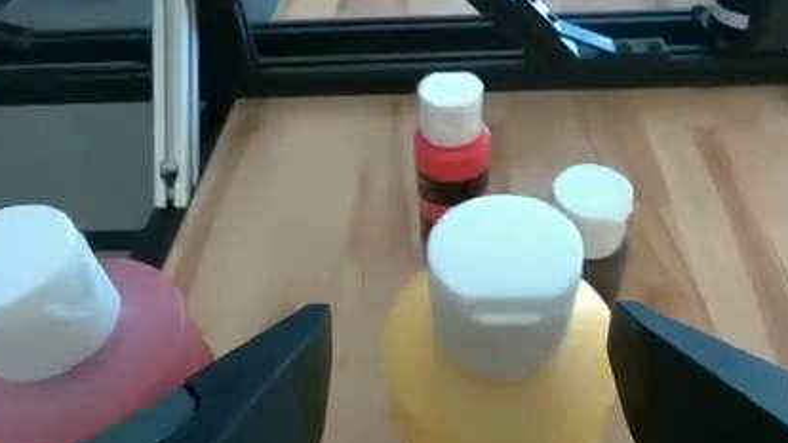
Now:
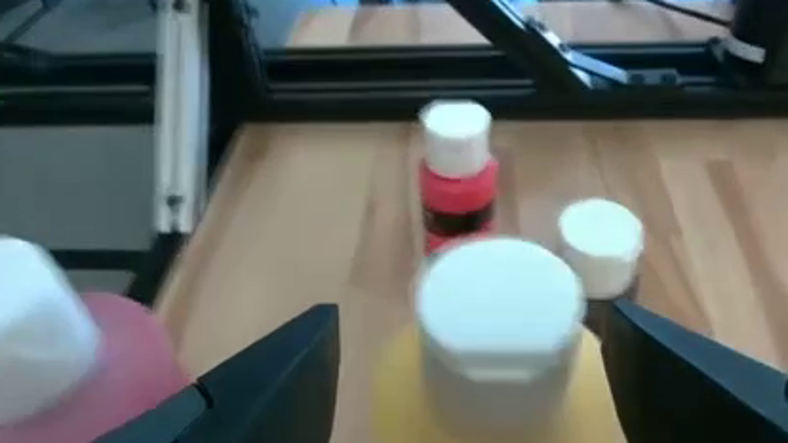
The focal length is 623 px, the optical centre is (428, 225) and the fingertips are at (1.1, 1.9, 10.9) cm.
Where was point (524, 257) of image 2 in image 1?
[529, 211]
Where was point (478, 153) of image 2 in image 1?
[473, 122]
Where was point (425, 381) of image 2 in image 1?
[435, 327]
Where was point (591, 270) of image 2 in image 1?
[584, 232]
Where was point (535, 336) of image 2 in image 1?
[541, 284]
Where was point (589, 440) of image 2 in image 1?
[584, 382]
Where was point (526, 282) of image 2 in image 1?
[531, 235]
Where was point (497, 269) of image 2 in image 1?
[504, 223]
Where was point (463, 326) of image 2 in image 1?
[473, 275]
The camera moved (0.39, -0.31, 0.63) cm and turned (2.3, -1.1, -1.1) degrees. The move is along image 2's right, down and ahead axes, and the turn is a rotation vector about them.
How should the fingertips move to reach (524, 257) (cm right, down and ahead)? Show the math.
Match in image 1: (529, 211)
Lens distortion: small
Corrected for the turn = (529, 211) rotated by (-2.3, 1.1, 1.1) degrees = (541, 238)
Parallax in y = 238 - 257 = -19 px
Pixels from centre = 238 - 225 = 13 px
Depth = (focal length * move down - pixels from centre * move ahead) / parallax = (623 * (-0.31) - 13 * 0.63) / (-19) = (-193.13 - 8.19) / (-19) = -201.32 / (-19) = 10.6 cm
Right of the camera = (x - centre x) * depth / focal length = (524 - 428) * 10.6 / 623 = 1.6 cm
Down from the camera = (y - centre y) * depth / focal length = (257 - 225) * 10.6 / 623 = 0.5 cm
Offset = (right, down, depth) - fingertips = (1.6, 0.5, 10.6) - (1.1, 1.9, 10.9) = (0.5, -1.4, -0.3) cm
Would closing now pinch that exact spot? maybe
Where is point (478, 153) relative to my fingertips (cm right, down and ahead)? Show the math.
Match in image 1: (473, 122)
Lens distortion: small
Corrected for the turn = (473, 122) rotated by (-2.3, 1.1, 1.1) degrees = (486, 148)
Parallax in x = 486 - 478 = 8 px, too small to triangulate
Depth by eye: about 25.3 cm
Right of the camera = (x - centre x) * depth / focal length = (478 - 428) * 25.3 / 623 = 2.0 cm
Down from the camera = (y - centre y) * depth / focal length = (153 - 225) * 25.3 / 623 = -2.9 cm
Offset = (right, down, depth) - fingertips = (2.0, -2.9, 25.3) - (1.1, 1.9, 10.9) = (0.9, -4.8, 14.4) cm
Would closing now pinch that exact spot? no
